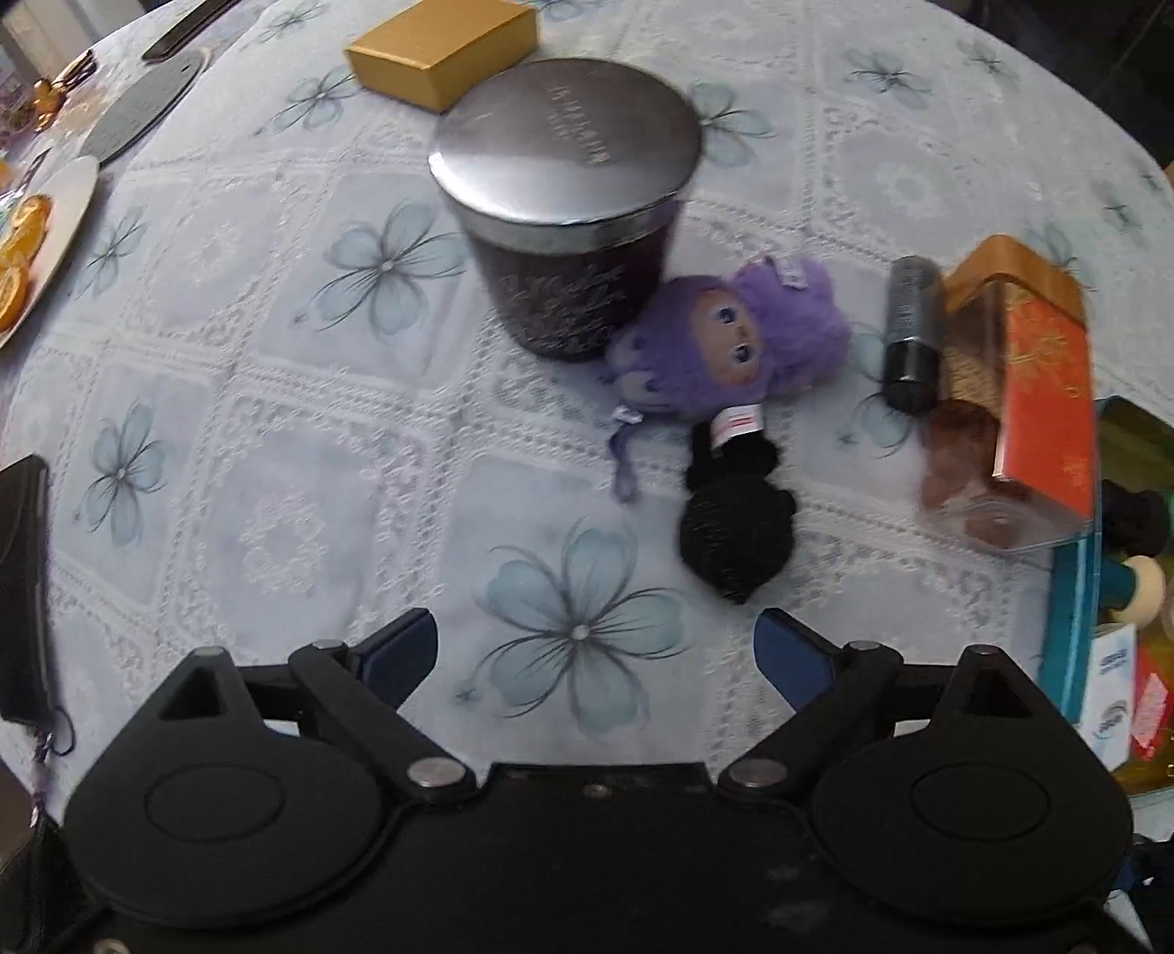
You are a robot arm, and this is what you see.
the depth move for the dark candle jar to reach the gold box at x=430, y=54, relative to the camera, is farther
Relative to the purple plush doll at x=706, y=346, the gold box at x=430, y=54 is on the left in the image.
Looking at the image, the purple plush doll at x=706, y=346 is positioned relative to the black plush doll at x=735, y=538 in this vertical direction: up.
